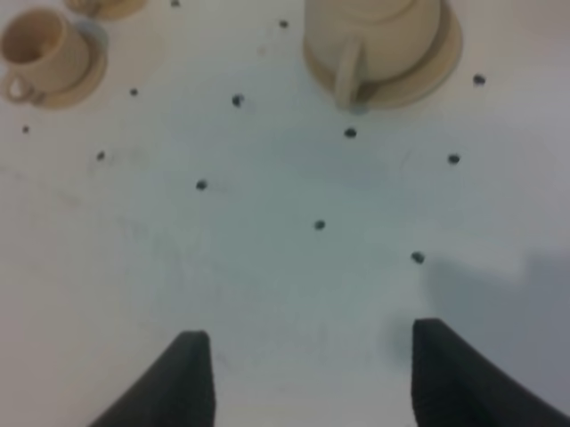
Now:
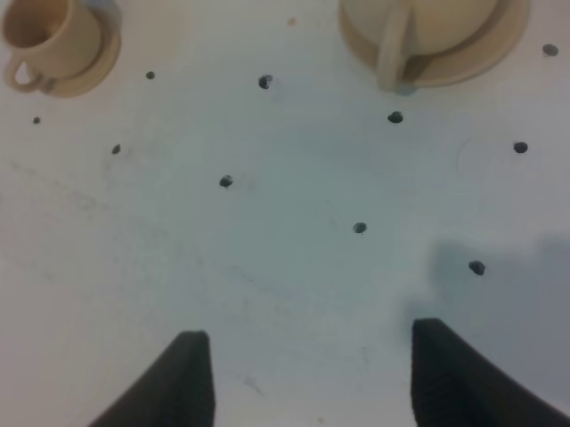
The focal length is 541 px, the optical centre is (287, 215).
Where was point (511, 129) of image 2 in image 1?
[447, 142]
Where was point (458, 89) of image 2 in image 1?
[402, 110]
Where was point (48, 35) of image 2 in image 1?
[40, 53]
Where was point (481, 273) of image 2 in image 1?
[421, 262]
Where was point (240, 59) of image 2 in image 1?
[216, 79]
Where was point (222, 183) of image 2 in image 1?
[198, 186]
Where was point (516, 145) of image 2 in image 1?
[450, 157]
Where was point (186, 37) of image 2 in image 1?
[167, 59]
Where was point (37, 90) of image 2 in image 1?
[28, 102]
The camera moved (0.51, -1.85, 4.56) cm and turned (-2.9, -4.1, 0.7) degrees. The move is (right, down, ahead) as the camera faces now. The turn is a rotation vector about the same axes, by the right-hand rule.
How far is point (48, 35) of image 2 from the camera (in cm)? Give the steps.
Same point in image 1: (40, 53)
Lens distortion: small
Corrected for the turn = (40, 53) rotated by (2.9, 4.1, -0.7) degrees = (80, 31)
Shift in x = 80 - 48 = 32 px
Pixels from centre = 80 - 287 = -207 px
Depth = (focal length * move right - pixels from centre * move ahead) / shift = (541 * 0.51 - (-207) * 4.56) / 32 = (275.91 - (-943.92)) / 32 = 1219.83 / 32 = 38.1 cm
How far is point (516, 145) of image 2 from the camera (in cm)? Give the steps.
Same point in image 1: (450, 157)
Lens distortion: small
Corrected for the turn = (450, 157) rotated by (2.9, 4.1, -0.7) degrees = (494, 125)
Shift in x = 494 - 516 = -22 px
Pixels from centre = 494 - 287 = 207 px
Depth = (focal length * move right - pixels from centre * move ahead) / shift = (541 * 0.51 - 207 * 4.56) / (-22) = (275.91 - 943.92) / (-22) = -668.01 / (-22) = 30.4 cm
